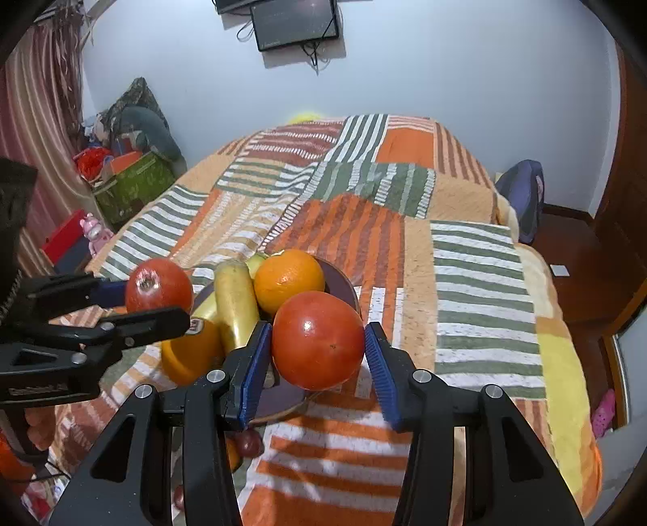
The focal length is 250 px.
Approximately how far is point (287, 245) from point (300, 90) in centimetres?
113.5

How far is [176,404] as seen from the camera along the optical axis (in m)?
0.06

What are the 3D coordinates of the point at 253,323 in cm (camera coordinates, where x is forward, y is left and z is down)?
(19.0, 4.9, 4.4)

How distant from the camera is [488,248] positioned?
255mm

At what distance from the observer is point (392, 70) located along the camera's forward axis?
0.88 meters

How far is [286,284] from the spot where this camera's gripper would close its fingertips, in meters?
0.09

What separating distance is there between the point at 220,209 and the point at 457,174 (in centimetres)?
44.8

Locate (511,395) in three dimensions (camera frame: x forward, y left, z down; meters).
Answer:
(0.142, -0.166, 0.108)

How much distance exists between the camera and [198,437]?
49mm

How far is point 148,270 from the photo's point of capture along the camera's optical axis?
0.12 m

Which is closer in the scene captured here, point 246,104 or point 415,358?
point 415,358

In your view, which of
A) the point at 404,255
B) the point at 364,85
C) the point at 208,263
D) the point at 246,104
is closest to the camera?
the point at 404,255

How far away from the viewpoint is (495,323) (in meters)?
0.19

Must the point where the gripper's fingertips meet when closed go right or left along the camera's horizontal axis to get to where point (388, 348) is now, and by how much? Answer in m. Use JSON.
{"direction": "right", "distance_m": 0.028}

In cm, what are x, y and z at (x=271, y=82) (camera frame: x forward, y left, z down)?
(101.8, 22.8, -96.2)

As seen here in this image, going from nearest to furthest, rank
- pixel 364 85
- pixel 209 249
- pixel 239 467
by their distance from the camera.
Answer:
1. pixel 239 467
2. pixel 209 249
3. pixel 364 85

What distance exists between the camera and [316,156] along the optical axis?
49.4 centimetres

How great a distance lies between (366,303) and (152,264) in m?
0.18

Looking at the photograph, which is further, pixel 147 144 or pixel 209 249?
pixel 147 144

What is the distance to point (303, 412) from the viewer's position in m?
0.17

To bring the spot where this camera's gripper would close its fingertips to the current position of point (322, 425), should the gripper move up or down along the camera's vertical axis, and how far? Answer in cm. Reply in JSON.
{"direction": "down", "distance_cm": 8.2}

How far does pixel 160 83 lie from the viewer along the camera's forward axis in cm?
100.5

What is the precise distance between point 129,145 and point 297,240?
1.55 meters

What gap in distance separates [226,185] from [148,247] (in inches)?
7.71

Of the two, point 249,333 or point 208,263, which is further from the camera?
point 208,263

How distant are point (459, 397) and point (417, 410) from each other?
16 mm

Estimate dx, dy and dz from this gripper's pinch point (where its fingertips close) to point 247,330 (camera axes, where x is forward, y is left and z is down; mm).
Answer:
(55, 54, 11)
